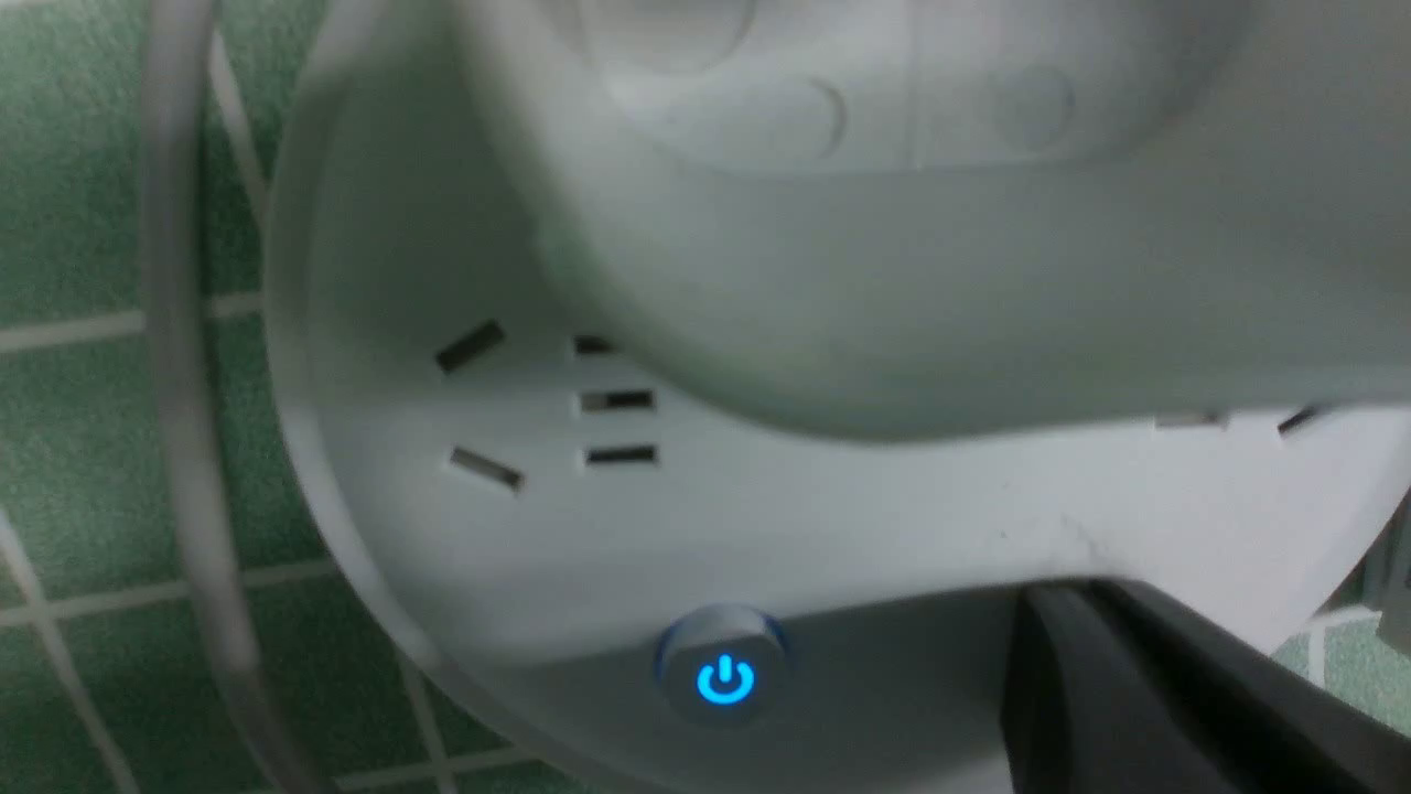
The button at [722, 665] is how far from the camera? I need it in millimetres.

I'd say 113 millimetres.

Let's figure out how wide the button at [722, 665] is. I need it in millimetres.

I'd estimate 15 millimetres.

